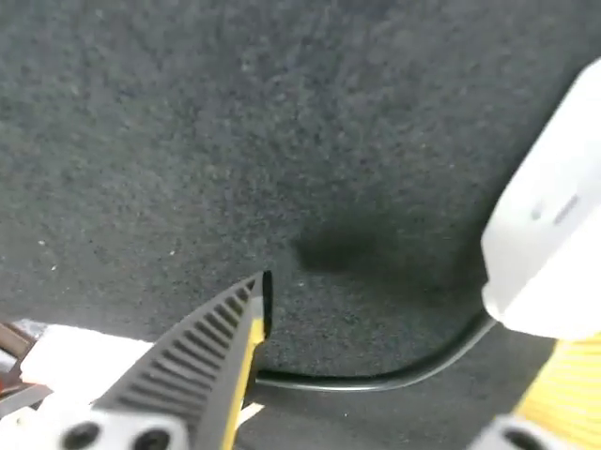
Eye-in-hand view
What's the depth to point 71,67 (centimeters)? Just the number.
9.9

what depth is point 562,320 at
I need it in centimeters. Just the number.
8.6

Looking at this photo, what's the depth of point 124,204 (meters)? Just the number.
0.128

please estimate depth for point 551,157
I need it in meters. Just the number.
0.083

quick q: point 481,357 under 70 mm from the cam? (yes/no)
No.

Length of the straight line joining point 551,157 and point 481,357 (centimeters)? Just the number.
8.9

